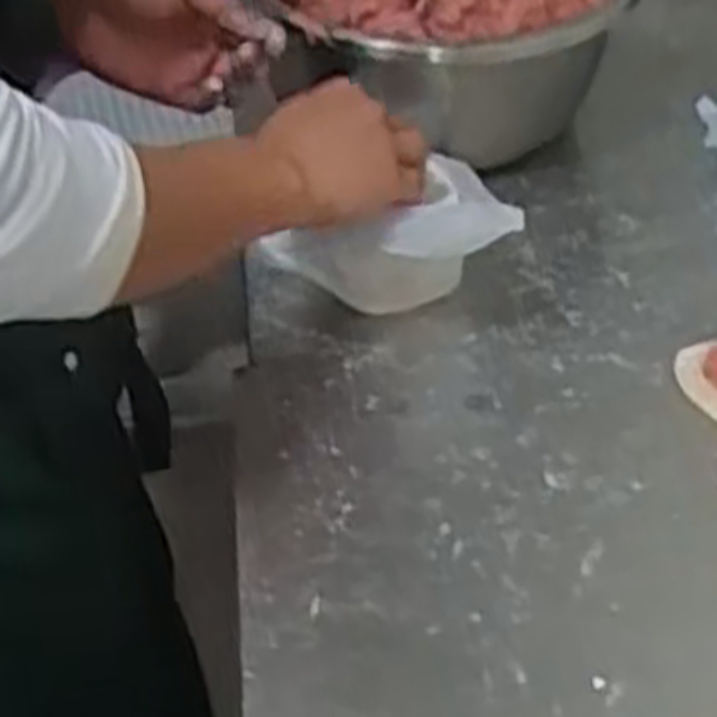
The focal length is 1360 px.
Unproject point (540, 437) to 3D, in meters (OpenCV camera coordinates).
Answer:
(0.103, 0.045, 0.760)

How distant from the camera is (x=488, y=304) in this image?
2.825 ft

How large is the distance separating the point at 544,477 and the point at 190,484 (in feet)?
0.873

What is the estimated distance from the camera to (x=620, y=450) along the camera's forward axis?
75.0 centimetres

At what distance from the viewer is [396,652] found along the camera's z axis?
64.8cm

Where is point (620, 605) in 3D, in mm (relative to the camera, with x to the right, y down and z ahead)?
(133, 125, 676)

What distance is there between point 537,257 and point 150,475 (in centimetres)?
28.9

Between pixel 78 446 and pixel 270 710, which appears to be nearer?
pixel 270 710

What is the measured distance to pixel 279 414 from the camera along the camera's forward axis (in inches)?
30.68

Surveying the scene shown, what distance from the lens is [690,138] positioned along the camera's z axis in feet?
3.385

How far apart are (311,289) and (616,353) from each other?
199mm

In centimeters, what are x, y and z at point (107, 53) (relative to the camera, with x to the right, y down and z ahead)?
(-14.7, -17.9, 82.9)

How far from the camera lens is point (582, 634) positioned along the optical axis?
0.656m

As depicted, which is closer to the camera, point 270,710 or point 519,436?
point 270,710

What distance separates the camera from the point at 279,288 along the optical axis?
0.883m

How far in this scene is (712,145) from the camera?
0.949 metres

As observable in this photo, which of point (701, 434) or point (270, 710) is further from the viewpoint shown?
point (701, 434)

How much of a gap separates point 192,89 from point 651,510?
0.371 metres

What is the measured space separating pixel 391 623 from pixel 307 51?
0.386 meters

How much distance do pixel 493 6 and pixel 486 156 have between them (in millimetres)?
97

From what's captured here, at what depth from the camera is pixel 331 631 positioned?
66.5cm
